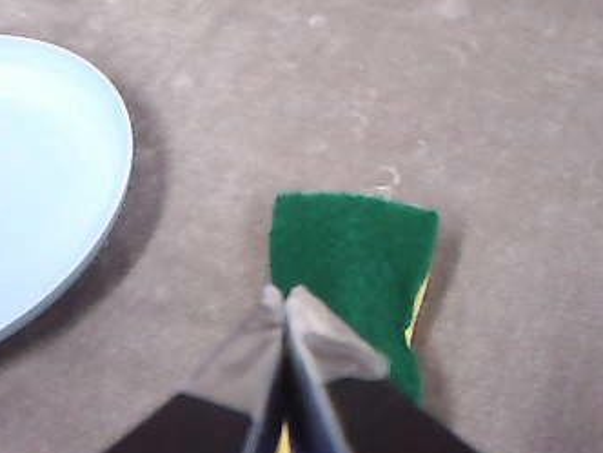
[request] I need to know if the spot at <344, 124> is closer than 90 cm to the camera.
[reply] yes
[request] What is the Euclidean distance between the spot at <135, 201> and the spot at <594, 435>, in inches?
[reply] They're about 8.6 in apart.
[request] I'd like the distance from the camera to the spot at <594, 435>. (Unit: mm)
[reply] It's 305 mm away.
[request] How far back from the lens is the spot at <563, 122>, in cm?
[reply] Depth: 39.6 cm.
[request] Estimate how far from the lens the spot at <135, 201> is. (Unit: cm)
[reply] Approximately 38.5 cm.
